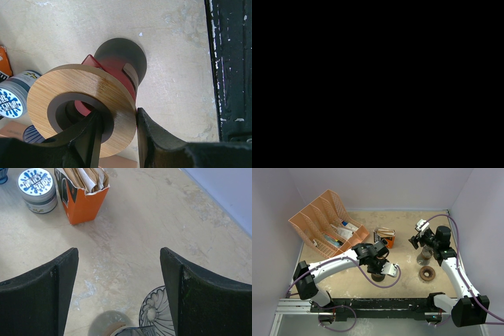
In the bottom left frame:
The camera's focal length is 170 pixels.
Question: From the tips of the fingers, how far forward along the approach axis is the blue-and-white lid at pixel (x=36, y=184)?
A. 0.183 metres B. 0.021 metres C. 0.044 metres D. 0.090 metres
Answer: A

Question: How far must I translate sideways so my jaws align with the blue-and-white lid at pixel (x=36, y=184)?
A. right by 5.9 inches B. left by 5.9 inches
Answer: B

